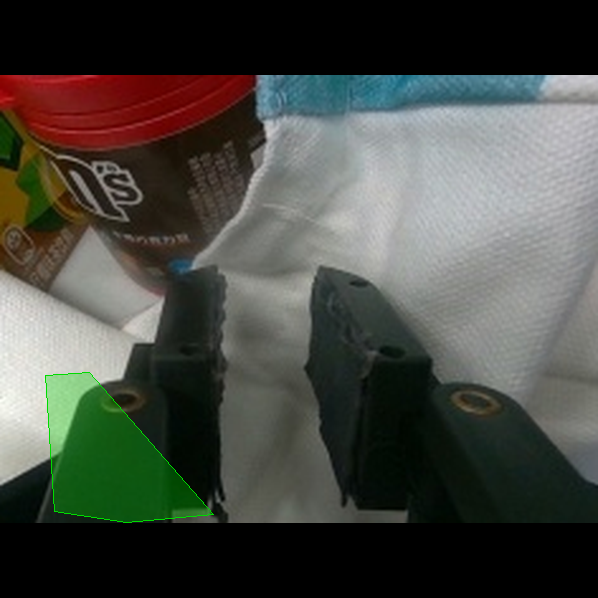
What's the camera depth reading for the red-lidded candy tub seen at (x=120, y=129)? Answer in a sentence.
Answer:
The photo places the red-lidded candy tub seen at (x=120, y=129) at a depth of 3.7 in.
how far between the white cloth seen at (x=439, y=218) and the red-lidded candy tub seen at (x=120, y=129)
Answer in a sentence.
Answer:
From the white cloth seen at (x=439, y=218) to the red-lidded candy tub seen at (x=120, y=129) it is 2.2 in.
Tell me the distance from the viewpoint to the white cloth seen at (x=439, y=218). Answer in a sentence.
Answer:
The z-distance from the camera to the white cloth seen at (x=439, y=218) is 3.5 in.
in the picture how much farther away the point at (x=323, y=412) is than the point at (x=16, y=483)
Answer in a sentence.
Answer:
The difference in camera distance, the point at (x=323, y=412) minus the point at (x=16, y=483), is 1.2 in.
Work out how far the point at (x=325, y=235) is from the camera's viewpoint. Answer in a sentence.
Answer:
The distance between the lens and the point at (x=325, y=235) is 4.0 in.
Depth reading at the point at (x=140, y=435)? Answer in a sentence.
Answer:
The distance from the camera to the point at (x=140, y=435) is 2.4 in.
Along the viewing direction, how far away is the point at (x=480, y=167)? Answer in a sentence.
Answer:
The point at (x=480, y=167) has a depth from the camera of 3.3 in.
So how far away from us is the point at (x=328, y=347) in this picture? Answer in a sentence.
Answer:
By my estimate, the point at (x=328, y=347) is 3.5 in from the camera.
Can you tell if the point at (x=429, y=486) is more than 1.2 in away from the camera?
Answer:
Yes.
